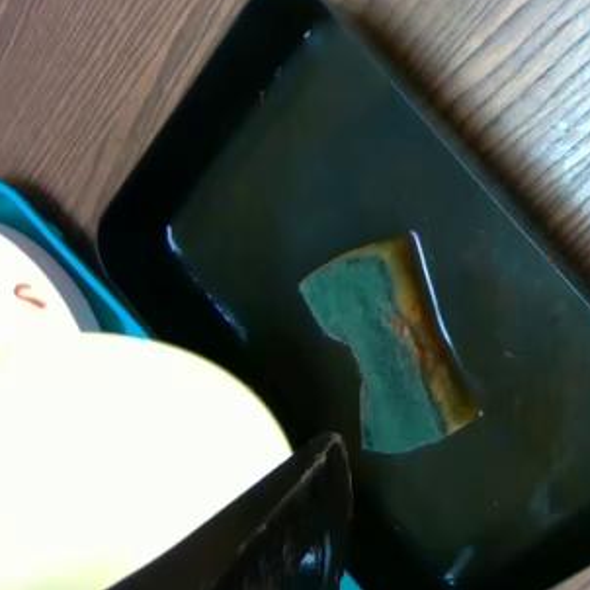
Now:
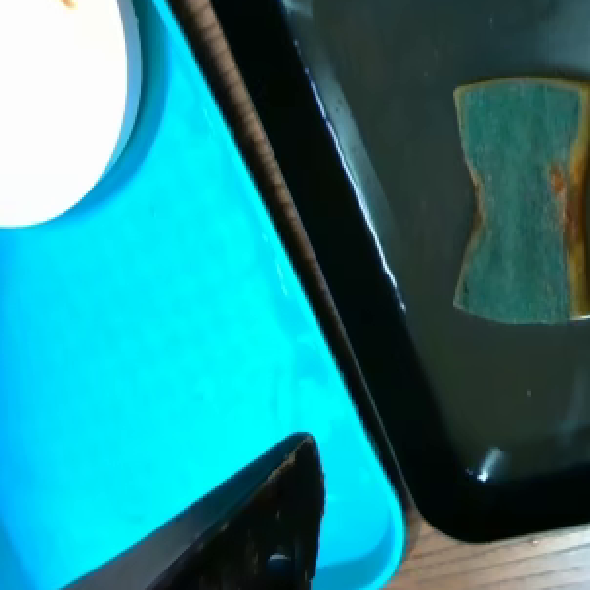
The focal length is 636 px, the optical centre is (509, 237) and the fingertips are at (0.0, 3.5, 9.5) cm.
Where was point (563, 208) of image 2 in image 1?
[412, 343]
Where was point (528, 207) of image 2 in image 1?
[380, 355]
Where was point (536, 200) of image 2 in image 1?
[385, 347]
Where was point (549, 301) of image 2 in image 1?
[429, 423]
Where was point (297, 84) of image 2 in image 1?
[204, 311]
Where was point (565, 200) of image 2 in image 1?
[411, 336]
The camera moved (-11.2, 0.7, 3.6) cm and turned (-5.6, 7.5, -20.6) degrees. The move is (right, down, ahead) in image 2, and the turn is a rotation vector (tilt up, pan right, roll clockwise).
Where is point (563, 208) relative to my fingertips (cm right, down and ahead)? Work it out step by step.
In image 1: (412, 343)
Lens distortion: small
Without the rotation = (412, 343) rotated by (5.6, -7.5, 20.6) degrees = (306, 227)
Disparity in x = 306 − 563 = -257 px
Pixels from centre = 306 − 509 = -203 px
Depth = (focal length × move right − pixels from centre × move ahead) ÷ disparity = (636 × (-11.2) − (-203) × 3.6) ÷ (-257) = (-7123.2 − (-730.8)) ÷ (-257) = -6392.4 ÷ (-257) = 24.9 cm
Right of the camera = (x − centre x) × depth ÷ focal length = (563 − 509) × 24.9 ÷ 636 = 2.1 cm
Down from the camera = (y − centre y) × depth ÷ focal length = (208 − 237) × 24.9 ÷ 636 = -1.1 cm
From the fingertips = (right, down, depth) − fingertips = (2.1, -1.1, 24.9) − (0.0, 3.5, 9.5) = (2.1, -4.6, 15.4) cm
Between the fingers? no
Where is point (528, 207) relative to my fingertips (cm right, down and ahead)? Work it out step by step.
In image 1: (380, 355)
Lens distortion: small
Without the rotation = (380, 355) rotated by (5.6, -7.5, 20.6) degrees = (270, 227)
Disparity in x = 270 − 528 = -258 px
Pixels from centre = 270 − 509 = -239 px
Depth = (focal length × move right − pixels from centre × move ahead) ÷ disparity = (636 × (-11.2) − (-239) × 3.6) ÷ (-258) = (-7123.2 − (-860.4)) ÷ (-258) = -6262.8 ÷ (-258) = 24.3 cm
Right of the camera = (x − centre x) × depth ÷ focal length = (528 − 509) × 24.3 ÷ 636 = 0.7 cm
Down from the camera = (y − centre y) × depth ÷ focal length = (207 − 237) × 24.3 ÷ 636 = -1.1 cm
From the fingertips = (right, down, depth) − fingertips = (0.7, -1.1, 24.3) − (0.0, 3.5, 9.5) = (0.7, -4.6, 14.8) cm
Between the fingers? no
